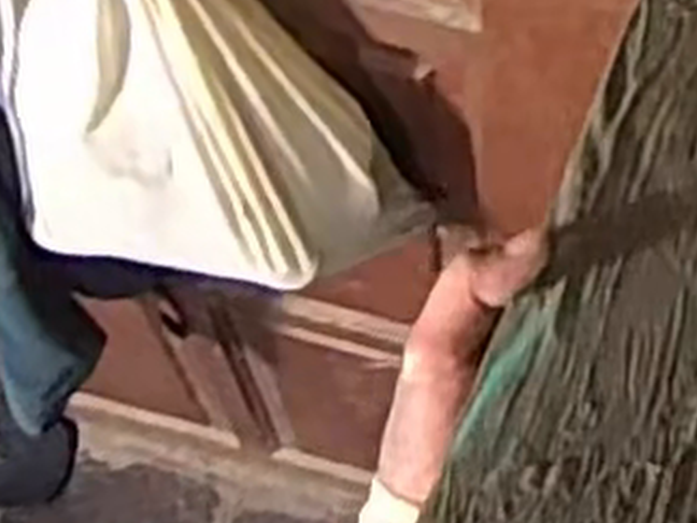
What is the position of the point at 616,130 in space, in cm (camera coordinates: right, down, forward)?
(9.4, -4.6, 53.3)

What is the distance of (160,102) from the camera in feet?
3.190

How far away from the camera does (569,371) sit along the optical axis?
0.487m

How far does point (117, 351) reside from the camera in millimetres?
2174

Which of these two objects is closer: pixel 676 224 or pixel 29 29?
pixel 676 224

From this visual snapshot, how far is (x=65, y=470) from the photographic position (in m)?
2.204

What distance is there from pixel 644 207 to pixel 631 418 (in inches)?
3.13

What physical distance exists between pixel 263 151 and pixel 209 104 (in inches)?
2.23

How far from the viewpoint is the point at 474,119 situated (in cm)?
103.6

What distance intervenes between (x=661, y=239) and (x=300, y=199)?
0.525m

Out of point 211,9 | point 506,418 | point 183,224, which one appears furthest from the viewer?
point 183,224

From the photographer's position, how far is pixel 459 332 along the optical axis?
504 mm

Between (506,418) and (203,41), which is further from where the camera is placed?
(203,41)

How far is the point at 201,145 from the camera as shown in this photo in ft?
3.153

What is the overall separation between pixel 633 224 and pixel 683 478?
0.094 m

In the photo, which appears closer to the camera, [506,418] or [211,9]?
[506,418]

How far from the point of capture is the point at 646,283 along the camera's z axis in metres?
0.499

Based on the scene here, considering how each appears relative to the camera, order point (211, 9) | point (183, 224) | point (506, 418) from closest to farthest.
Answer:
1. point (506, 418)
2. point (211, 9)
3. point (183, 224)

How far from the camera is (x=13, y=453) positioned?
2219 millimetres

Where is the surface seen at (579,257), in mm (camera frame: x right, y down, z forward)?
(77, -1, 506)

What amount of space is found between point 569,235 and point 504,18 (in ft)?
1.354

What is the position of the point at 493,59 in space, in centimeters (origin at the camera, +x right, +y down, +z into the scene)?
(9.2, -12.9, 96.5)

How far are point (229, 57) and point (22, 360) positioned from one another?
0.466 m
